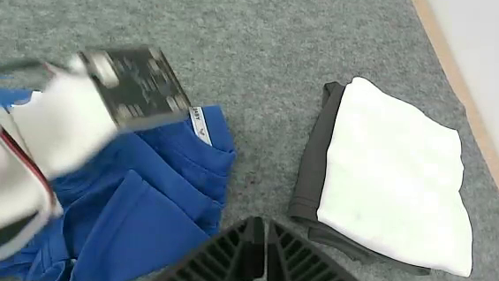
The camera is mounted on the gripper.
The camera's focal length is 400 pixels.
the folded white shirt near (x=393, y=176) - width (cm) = 13.7
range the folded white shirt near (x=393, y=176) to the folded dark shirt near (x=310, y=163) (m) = 0.080
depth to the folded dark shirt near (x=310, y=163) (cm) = 37.4
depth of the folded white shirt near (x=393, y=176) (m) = 0.377
